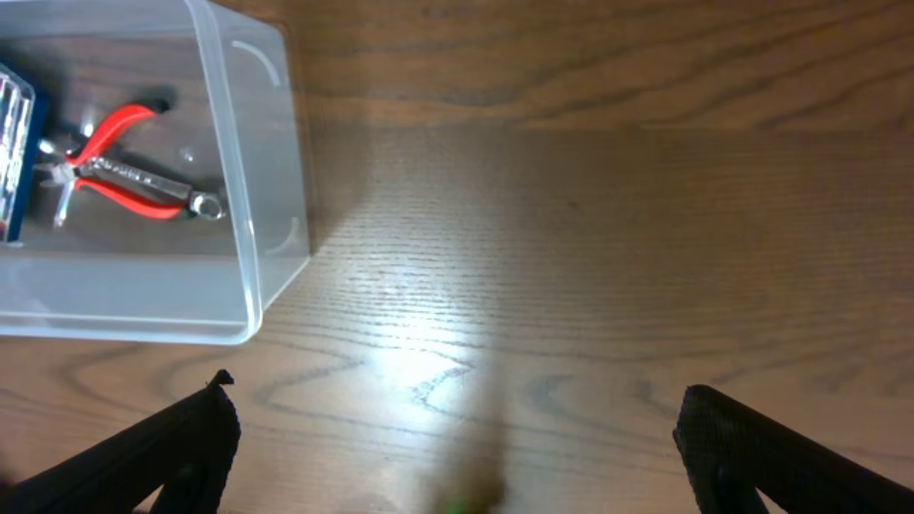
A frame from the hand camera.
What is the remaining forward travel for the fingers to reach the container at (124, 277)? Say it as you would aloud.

Nine inches

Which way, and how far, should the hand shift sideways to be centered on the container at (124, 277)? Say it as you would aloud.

Left by ten inches

